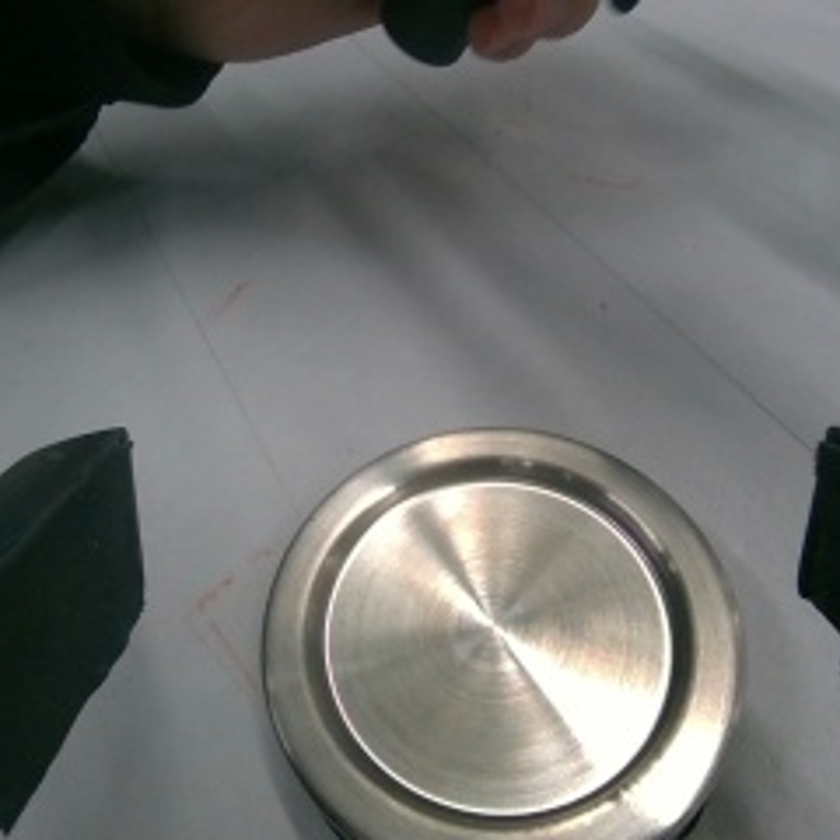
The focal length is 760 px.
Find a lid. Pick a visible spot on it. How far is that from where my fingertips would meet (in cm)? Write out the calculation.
Where the fingertips would meet: pixel (461, 463), depth ≈ 11.2 cm
Lid: pixel (502, 628), depth ≈ 11.5 cm
Ahead = object depth - fingertip depth = 11.5 - 11.2 = 0.3 cm
Right of the fingertips ≈ 0.6 cm
Down from the fingertips ≈ 2.5 cm
Distance = sqrt(ahead^2 + right^2 + down^2) = sqrt(0.3^2 + 0.6^2 + 2.5^2) = 2.6 cm
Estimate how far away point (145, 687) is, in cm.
13.4
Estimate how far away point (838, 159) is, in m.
0.20
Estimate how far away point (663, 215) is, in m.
0.19
